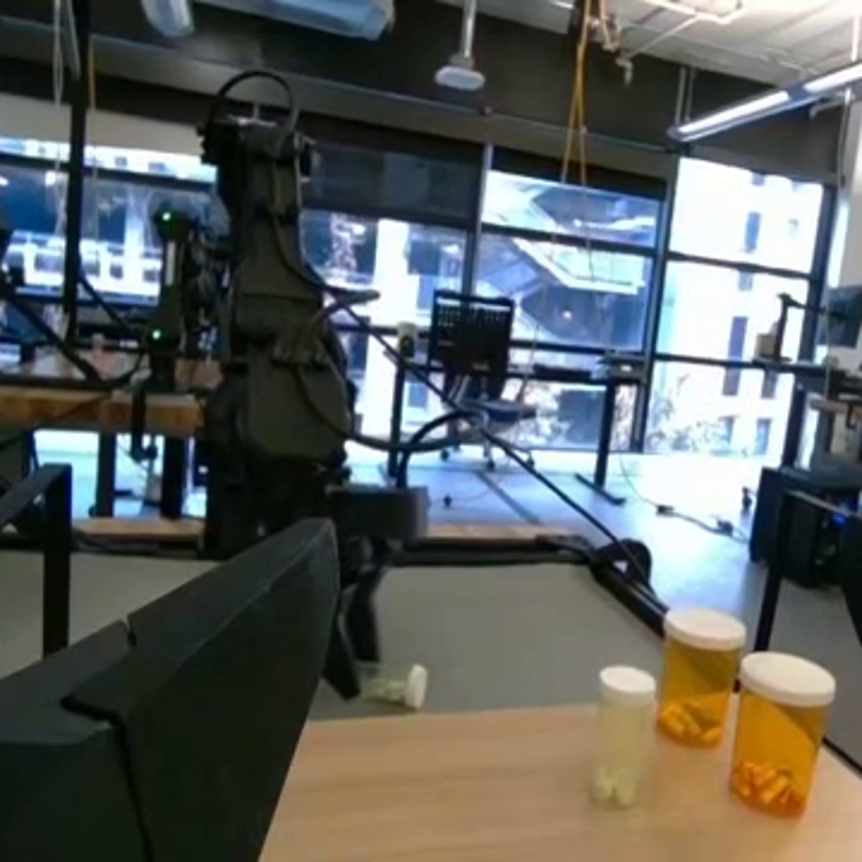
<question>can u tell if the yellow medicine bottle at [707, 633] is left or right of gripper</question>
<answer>Right.</answer>
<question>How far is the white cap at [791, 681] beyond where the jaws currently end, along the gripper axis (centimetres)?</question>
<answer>22.3 centimetres.</answer>
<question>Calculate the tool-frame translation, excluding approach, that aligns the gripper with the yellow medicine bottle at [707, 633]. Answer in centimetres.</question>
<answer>8.3 centimetres to the right, 20.0 centimetres down.</answer>
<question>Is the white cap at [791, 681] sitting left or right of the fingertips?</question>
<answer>Right.</answer>
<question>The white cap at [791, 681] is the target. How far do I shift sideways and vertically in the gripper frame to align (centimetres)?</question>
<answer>11.6 centimetres to the right, 19.8 centimetres down.</answer>
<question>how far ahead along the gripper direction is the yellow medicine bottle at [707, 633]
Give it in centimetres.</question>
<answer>26.7 centimetres.</answer>
